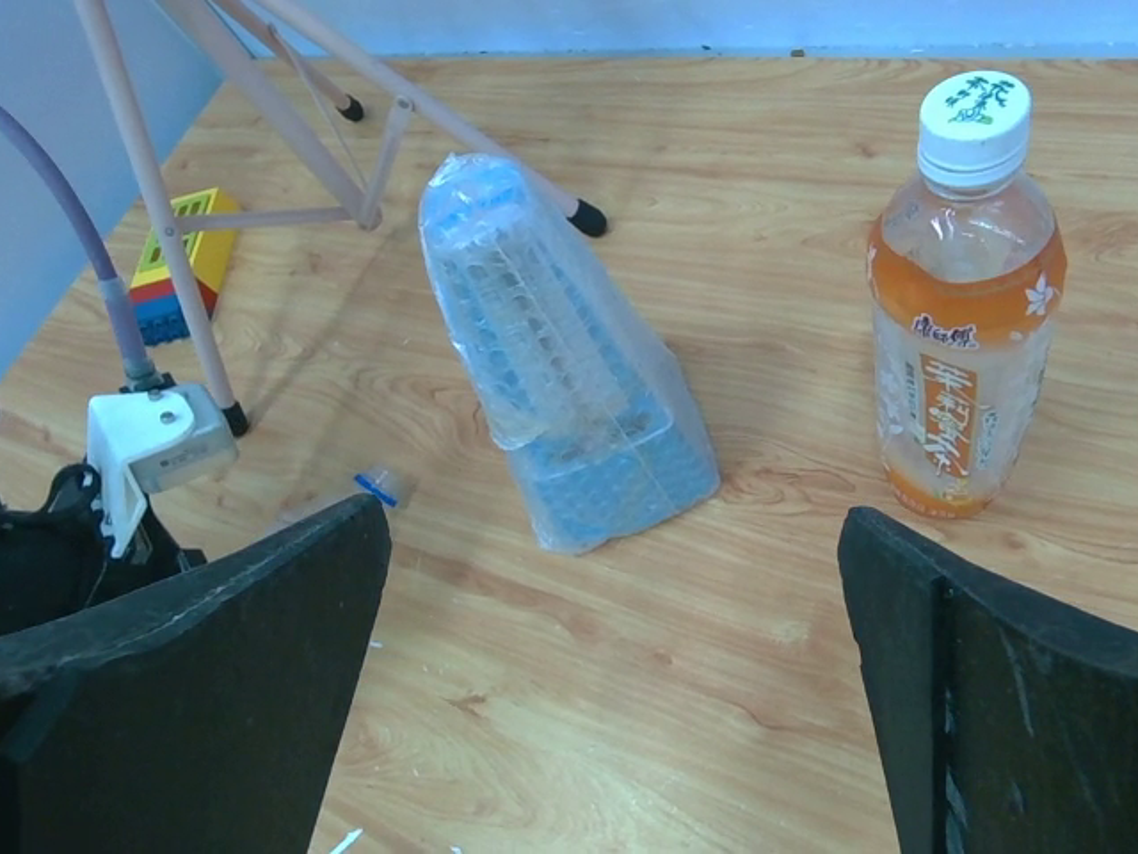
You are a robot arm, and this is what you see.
If the gripper ignored the item closer to the image's bottom edge, which of the white cap @ <977, 107> or the bottle @ <966, 241> would it pick?
=> the white cap
If the bottle @ <966, 241> were tagged 'large' and the white cap @ <977, 107> tagged 'small', would the tags be wrong?
=> no
